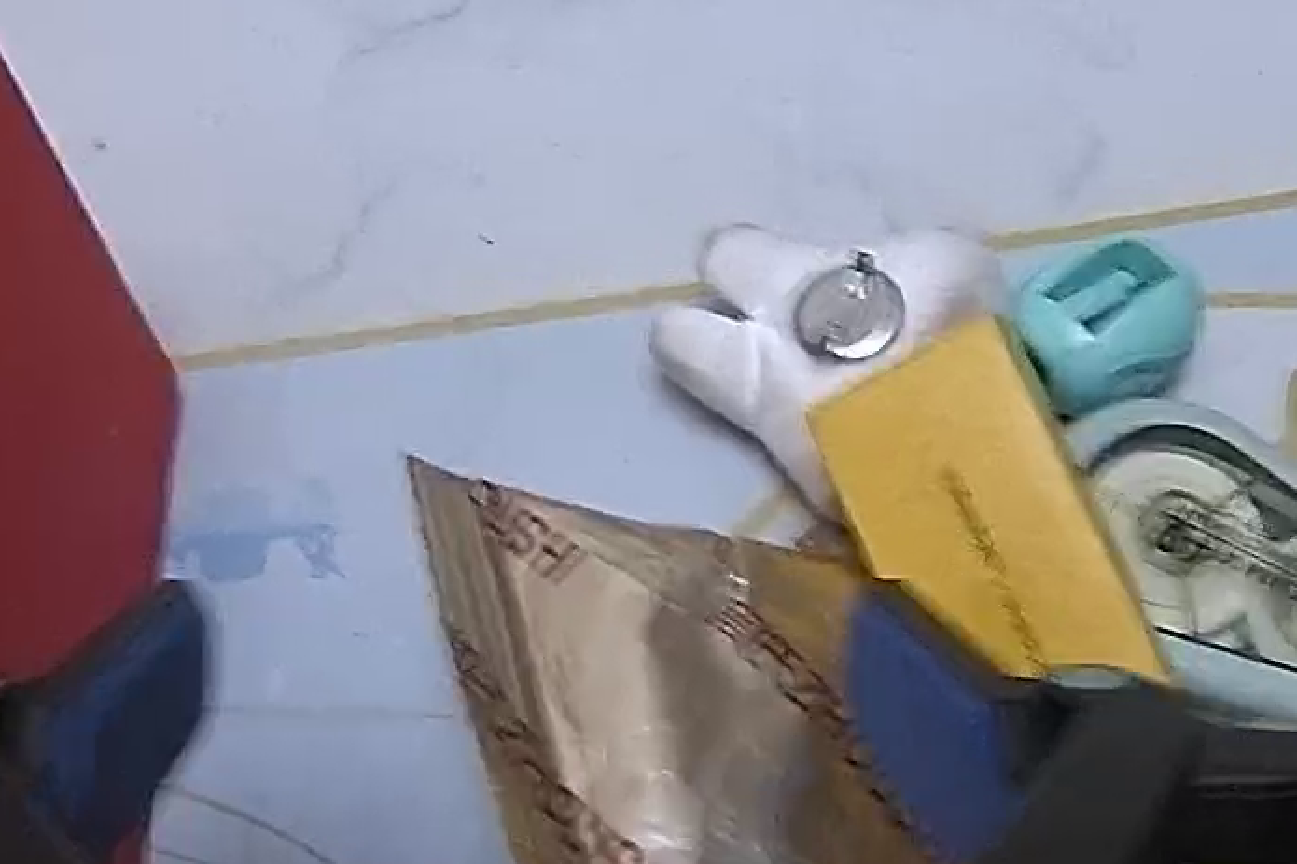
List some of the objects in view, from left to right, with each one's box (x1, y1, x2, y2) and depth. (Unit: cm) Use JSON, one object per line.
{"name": "white plush toy", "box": [651, 226, 1002, 515], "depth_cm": 22.7}
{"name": "yellow box", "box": [810, 319, 1163, 677], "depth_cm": 17.7}
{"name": "teal plastic sharpener", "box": [1013, 237, 1204, 418], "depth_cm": 22.3}

